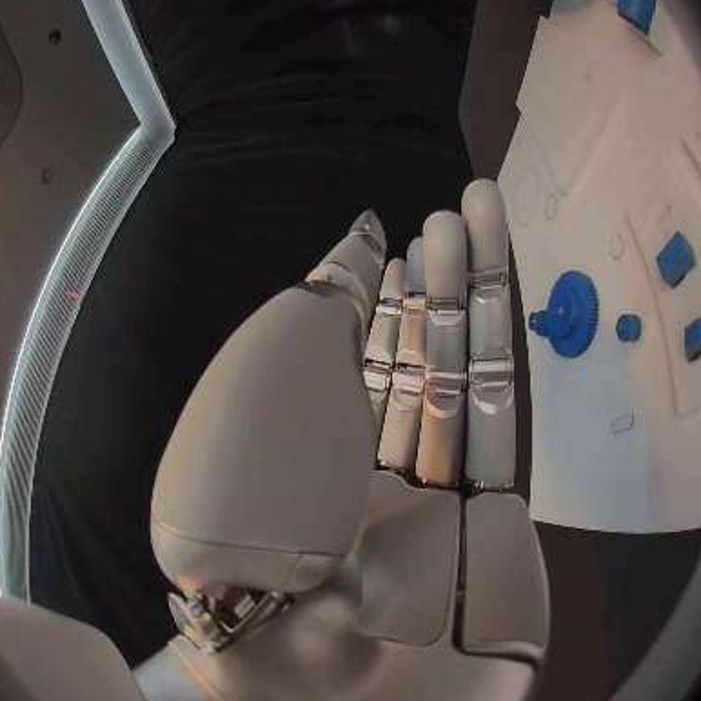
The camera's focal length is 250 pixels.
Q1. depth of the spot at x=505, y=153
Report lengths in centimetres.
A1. Around 29 centimetres.

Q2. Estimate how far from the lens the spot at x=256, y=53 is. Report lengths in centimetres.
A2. 88 centimetres.

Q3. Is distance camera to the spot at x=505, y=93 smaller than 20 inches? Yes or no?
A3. Yes.

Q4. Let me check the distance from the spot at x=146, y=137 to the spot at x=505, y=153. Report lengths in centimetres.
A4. They're about 192 centimetres apart.

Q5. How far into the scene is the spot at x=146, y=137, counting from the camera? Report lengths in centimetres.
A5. Its depth is about 99 centimetres.

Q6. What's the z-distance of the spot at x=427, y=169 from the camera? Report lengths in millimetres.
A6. 790 millimetres or so.

